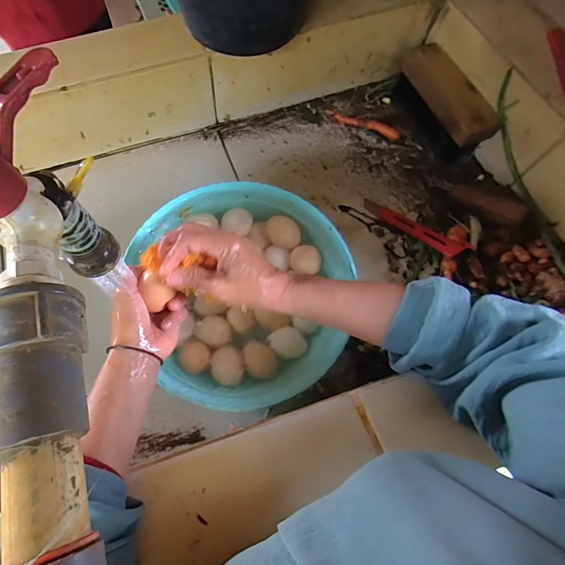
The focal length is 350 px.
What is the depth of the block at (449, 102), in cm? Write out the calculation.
Opposite edges: (414, 48), (485, 140)
True size ≈ 19.1 cm
Apparent size = √((485 - 414)² + (140 - 48)²) = 116 px
Distance from the camera = focal length × true size / apparent size = 350 × 19.1 / 116 = 57.6 cm
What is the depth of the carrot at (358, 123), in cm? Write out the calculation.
Opposite edges: (326, 110), (400, 136)
True size ≈ 14.1 cm
Apparent size = √((400 - 326)² + (136 - 110)²) = 78 px
Distance from the camera = focal length × true size / apparent size = 350 × 14.1 / 78 = 63.3 cm
